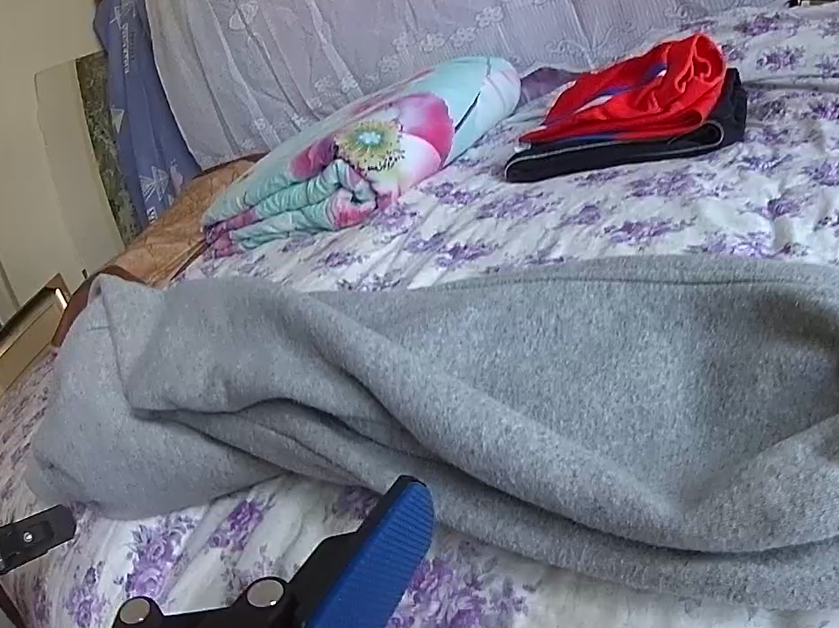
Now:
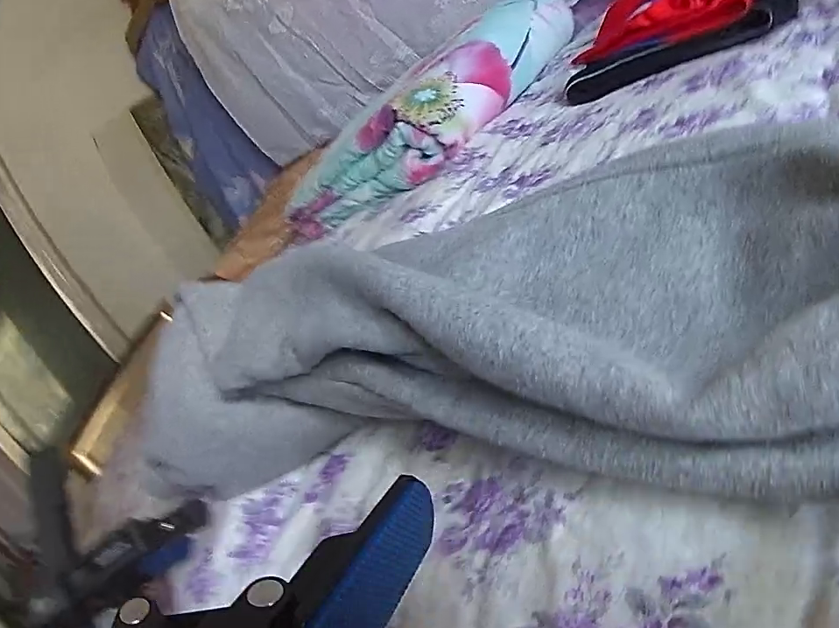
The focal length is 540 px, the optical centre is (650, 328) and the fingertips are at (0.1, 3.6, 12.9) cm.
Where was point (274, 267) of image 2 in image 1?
[205, 286]
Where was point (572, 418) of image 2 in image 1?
[549, 516]
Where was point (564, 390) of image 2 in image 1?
[552, 491]
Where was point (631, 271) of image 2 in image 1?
[596, 376]
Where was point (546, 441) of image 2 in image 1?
[518, 534]
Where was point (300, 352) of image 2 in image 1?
[234, 389]
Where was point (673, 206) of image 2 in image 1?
[640, 319]
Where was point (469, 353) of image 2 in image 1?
[445, 438]
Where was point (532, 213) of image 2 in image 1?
[494, 298]
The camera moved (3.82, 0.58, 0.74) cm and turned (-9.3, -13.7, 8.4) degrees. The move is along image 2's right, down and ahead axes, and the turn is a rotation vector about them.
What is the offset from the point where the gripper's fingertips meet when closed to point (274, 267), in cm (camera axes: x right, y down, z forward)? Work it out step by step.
In image 1: (205, 286)
Lens distortion: too large to triangulate
Depth ≈ 26.1 cm
Right of the camera ≈ -22.2 cm
Down from the camera ≈ -3.6 cm
From the fingertips = (right, down, depth) − fingertips = (-22.2, -3.6, 26.1) − (0.1, 3.6, 12.9) = (-22.3, -7.2, 13.2) cm
Is that point where the fingertips would close? no
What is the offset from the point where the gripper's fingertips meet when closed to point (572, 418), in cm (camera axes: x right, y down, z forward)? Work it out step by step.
In image 1: (549, 516)
Lens distortion: small
Without the rotation = (549, 516) rotated by (9.3, 13.7, -8.4) degrees = (701, 423)
Parallax in x = 701 − 572 = 129 px
Pixels from centre = 701 − 650 = 51 px
Depth = (focal length × move right − pixels from centre × move ahead) ÷ parallax = (540 × 3.82 − 51 × 0.74) ÷ 129 = (2062.8 − 37.74) ÷ 129 = 2025.06 ÷ 129 = 15.7 cm
Right of the camera = (x − centre x) × depth ÷ focal length = (572 − 650) × 15.7 ÷ 540 = -2.3 cm
Down from the camera = (y − centre y) × depth ÷ focal length = (418 − 328) × 15.7 ÷ 540 = 2.6 cm
From the fingertips = (right, down, depth) − fingertips = (-2.3, 2.6, 15.7) − (0.1, 3.6, 12.9) = (-2.4, -1.0, 2.8) cm
Is that point where the fingertips would close? no
